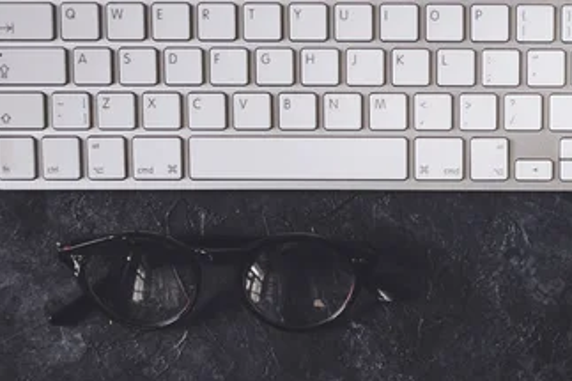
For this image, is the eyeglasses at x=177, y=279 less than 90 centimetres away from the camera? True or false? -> True.
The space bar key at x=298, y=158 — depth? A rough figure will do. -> About 69 centimetres.
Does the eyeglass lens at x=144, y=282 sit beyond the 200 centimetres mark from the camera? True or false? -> False.
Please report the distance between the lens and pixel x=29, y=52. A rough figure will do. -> About 68 centimetres.
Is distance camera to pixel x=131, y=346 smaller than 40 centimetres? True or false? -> False.
